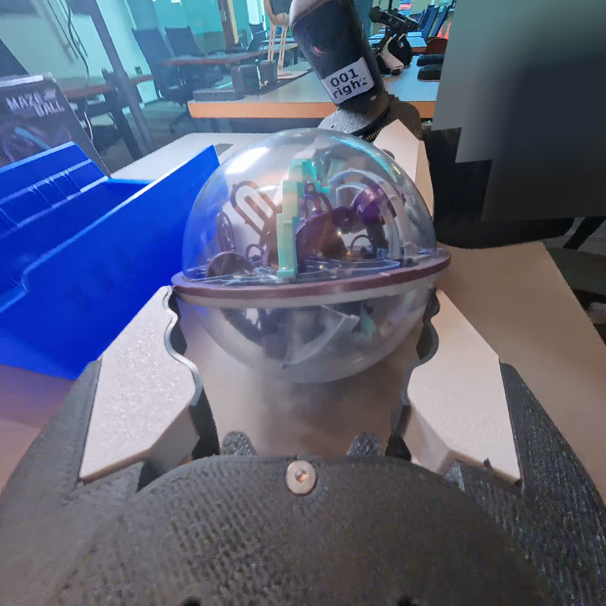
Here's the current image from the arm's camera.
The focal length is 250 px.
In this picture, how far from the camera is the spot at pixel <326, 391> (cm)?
20 centimetres.
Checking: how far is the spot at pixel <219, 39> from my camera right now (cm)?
422 centimetres.
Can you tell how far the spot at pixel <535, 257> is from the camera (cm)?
29 centimetres.
